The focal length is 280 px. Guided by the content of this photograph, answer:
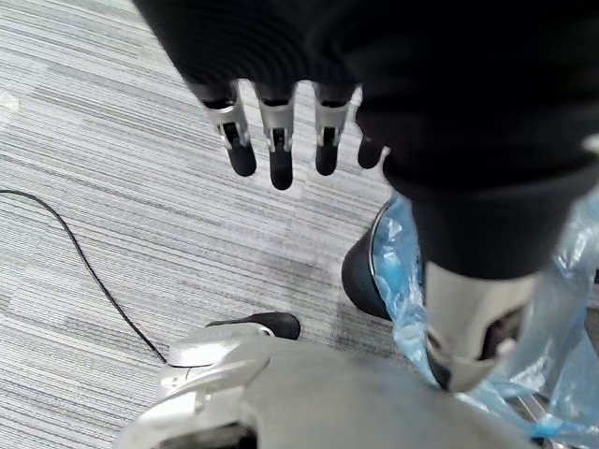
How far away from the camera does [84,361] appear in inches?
19.32

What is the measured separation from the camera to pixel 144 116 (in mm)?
610

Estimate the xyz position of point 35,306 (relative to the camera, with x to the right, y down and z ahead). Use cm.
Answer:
(-49.0, 12.9, 49.9)

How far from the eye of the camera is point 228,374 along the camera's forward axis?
0.167 metres

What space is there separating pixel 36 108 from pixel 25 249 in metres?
0.304

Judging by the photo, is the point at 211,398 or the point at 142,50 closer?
the point at 211,398

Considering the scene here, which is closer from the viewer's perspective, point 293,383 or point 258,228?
point 293,383

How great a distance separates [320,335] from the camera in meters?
0.555

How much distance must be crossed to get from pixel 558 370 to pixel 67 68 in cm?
98.1

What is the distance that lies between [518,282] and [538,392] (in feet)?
0.997

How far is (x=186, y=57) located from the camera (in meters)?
0.075

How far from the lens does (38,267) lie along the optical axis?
0.514 metres

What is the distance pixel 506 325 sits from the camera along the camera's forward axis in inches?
2.42

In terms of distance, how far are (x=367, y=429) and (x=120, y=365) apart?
1.836ft

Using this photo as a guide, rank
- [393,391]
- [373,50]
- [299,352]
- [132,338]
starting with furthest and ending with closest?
[132,338] → [299,352] → [393,391] → [373,50]

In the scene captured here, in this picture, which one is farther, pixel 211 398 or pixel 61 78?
pixel 61 78

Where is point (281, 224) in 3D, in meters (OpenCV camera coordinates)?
(-0.058, -0.021, 0.592)

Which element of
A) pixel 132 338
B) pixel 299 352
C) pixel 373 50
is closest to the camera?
pixel 373 50

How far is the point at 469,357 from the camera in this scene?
2.77 inches

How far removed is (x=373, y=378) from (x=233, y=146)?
130 millimetres

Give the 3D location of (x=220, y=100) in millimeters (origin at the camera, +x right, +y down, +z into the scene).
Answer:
(-35, -53, 112)

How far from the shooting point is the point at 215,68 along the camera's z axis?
3.07 inches

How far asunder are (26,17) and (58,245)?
0.568 meters
